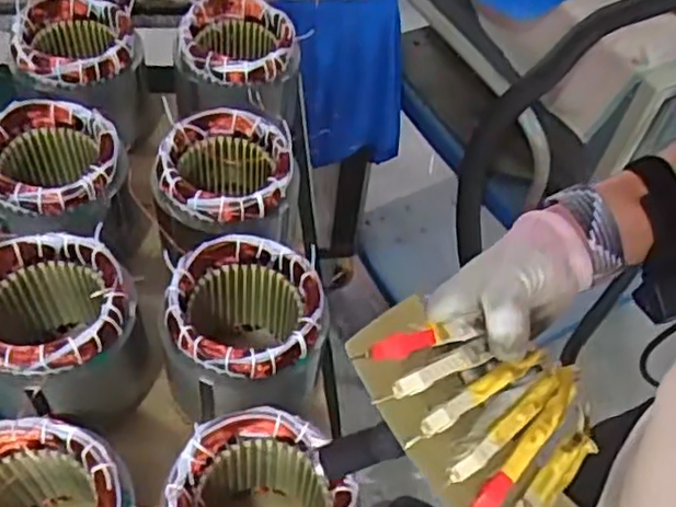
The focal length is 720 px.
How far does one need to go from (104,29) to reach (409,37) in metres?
0.600

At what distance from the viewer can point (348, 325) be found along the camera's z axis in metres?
1.854

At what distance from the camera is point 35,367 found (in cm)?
60.0

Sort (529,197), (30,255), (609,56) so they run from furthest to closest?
1. (529,197)
2. (609,56)
3. (30,255)

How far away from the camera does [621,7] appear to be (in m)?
1.013

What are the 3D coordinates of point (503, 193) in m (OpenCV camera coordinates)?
(0.249, -0.091, 1.093)

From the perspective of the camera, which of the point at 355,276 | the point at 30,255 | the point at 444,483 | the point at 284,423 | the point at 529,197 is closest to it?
the point at 444,483

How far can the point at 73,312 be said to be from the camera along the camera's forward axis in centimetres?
75.9

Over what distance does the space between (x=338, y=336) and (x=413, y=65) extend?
0.760 meters

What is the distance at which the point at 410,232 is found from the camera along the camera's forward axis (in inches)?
70.24

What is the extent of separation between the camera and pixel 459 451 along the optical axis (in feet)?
1.368

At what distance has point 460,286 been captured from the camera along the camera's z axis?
470mm

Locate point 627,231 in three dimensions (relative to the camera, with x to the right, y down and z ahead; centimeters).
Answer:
(20.1, -1.5, 50.6)

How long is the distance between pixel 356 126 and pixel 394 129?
0.333 feet

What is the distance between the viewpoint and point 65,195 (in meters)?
0.713

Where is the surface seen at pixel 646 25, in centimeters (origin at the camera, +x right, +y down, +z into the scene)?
(43.0, -31.7, 101.1)

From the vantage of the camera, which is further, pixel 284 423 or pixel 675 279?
pixel 284 423

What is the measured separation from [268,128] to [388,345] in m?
0.429

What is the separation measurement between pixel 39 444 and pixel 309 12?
751mm

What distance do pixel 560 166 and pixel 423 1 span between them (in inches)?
15.19

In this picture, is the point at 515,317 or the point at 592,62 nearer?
the point at 515,317

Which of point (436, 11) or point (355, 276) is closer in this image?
point (436, 11)

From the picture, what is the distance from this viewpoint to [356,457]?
18.21 inches
